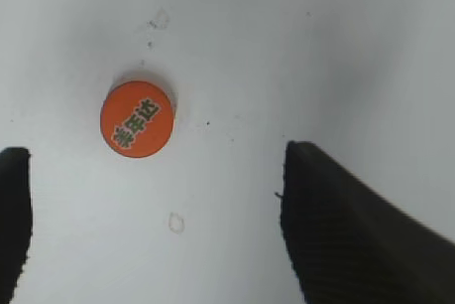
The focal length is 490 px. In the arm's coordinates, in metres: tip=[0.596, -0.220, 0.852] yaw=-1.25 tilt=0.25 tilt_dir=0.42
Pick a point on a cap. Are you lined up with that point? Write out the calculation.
Cap: at (136, 117)
Going straight down, the gripper lands at: (161, 121)
Offset right in the picture ~ -0.009 m
Offset up in the picture ~ 0.002 m
Picture right, in the arm's axes = (cos(yaw), sin(yaw)) = (cos(-1.25), sin(-1.25)) = (0.315, -0.949)
Picture up, in the arm's axes = (-sin(yaw), cos(yaw)) = (0.949, 0.315)
Move = offset right * picture right + offset up * picture up = -0.009 * (0.315, -0.949) + 0.002 * (0.949, 0.315) = (-0.001, 0.009) m
Goal = tip + move = (0.596, -0.220) + (-0.001, 0.009) = (0.595, -0.211) m
Length of the move = sqrt((-0.001)**2 + 0.009**2) = 0.009 m
Lined up (within 0.02 m)? 0.009 < 0.02, so yes
